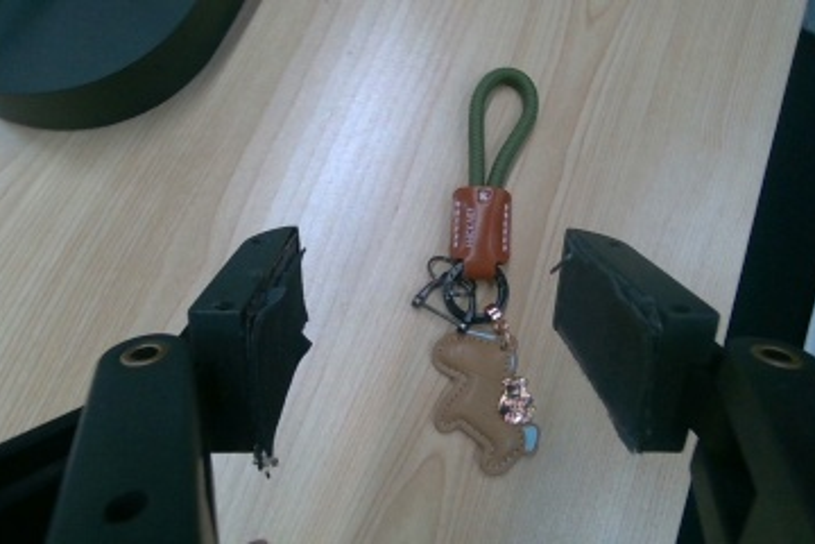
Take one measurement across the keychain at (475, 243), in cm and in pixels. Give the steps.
True size ≈ 15.8 cm
Edges: (475, 91), (475, 440)
Size in the image = 440 - 91 = 349 px
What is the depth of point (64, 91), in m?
0.203
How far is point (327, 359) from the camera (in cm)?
20.8
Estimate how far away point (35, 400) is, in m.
0.202
